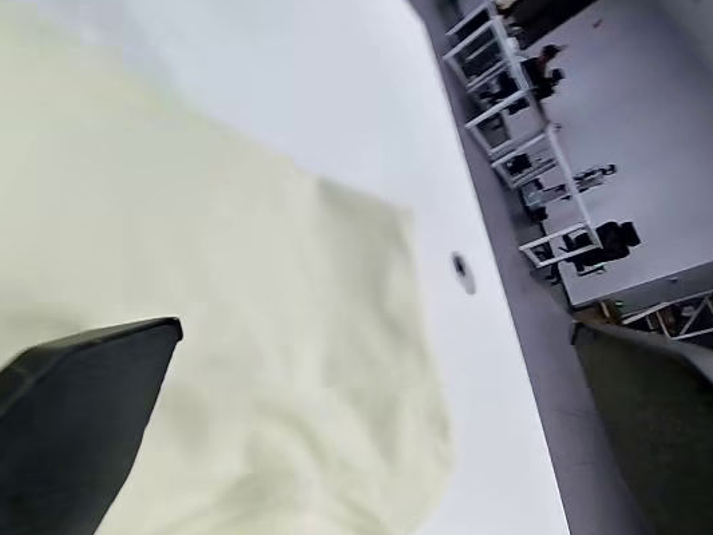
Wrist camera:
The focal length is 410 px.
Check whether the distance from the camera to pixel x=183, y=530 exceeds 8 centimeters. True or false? True.
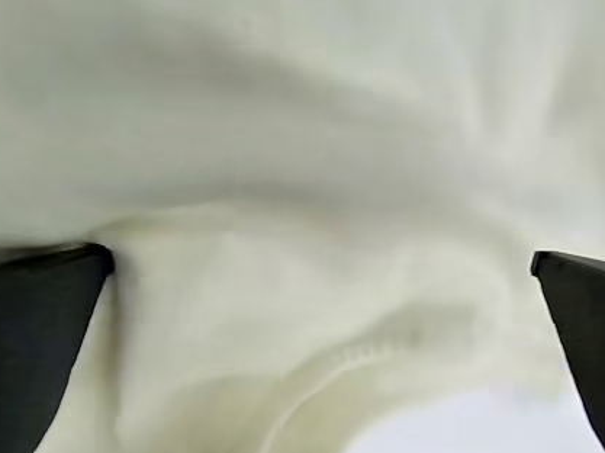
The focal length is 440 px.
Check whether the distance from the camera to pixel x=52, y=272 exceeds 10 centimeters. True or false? False.
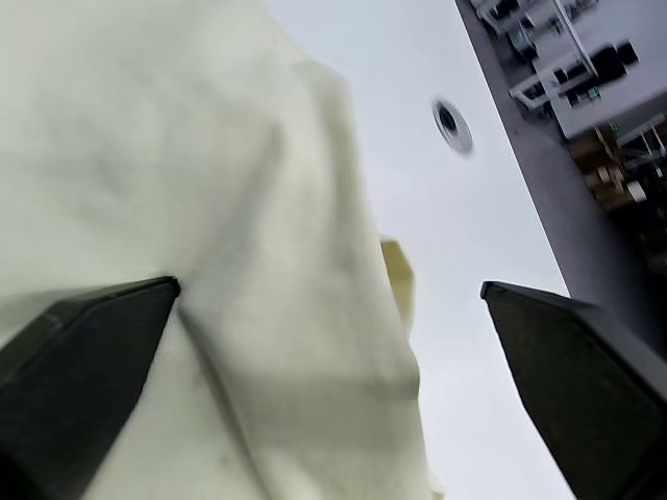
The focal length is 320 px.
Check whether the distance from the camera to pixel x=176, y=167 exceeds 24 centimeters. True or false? False.
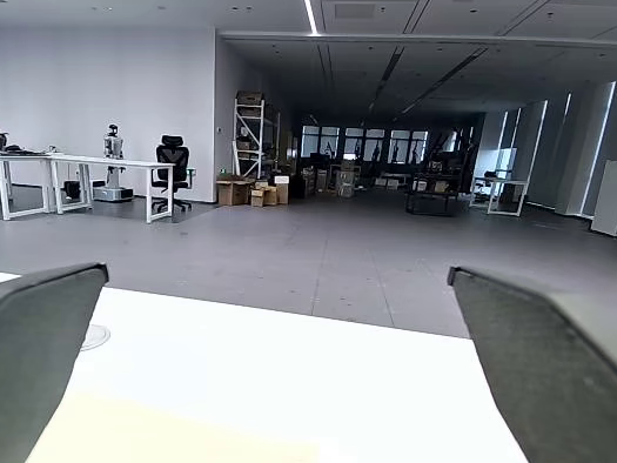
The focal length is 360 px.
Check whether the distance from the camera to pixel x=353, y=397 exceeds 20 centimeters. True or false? True.
